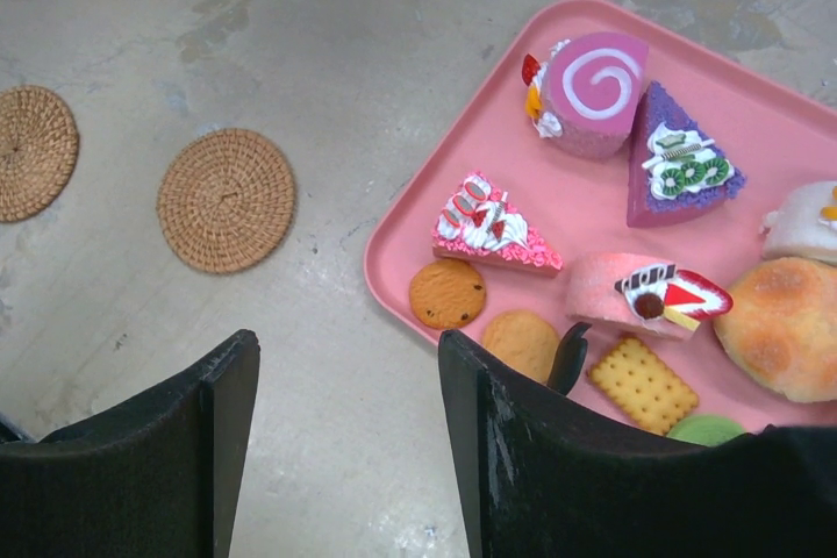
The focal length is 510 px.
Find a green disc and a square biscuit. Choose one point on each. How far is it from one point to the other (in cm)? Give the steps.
Green disc: pixel (708, 430), depth ≈ 25.2 cm
Square biscuit: pixel (632, 377), depth ≈ 26.3 cm
Difference in the image plane ≈ 4.1 cm
Depth difference = 26.3 - 25.2 = 1.1 cm
Distance = sqrt(difference in the image plane^2 + depth difference^2) = sqrt(4.1^2 + 1.1^2) = 4.2 cm
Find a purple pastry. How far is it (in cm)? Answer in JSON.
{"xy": [691, 179], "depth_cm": 24.3}
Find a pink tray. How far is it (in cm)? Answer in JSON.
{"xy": [773, 130], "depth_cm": 27.0}
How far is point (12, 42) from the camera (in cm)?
40.1
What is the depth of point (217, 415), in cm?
9.9
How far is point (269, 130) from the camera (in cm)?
34.1
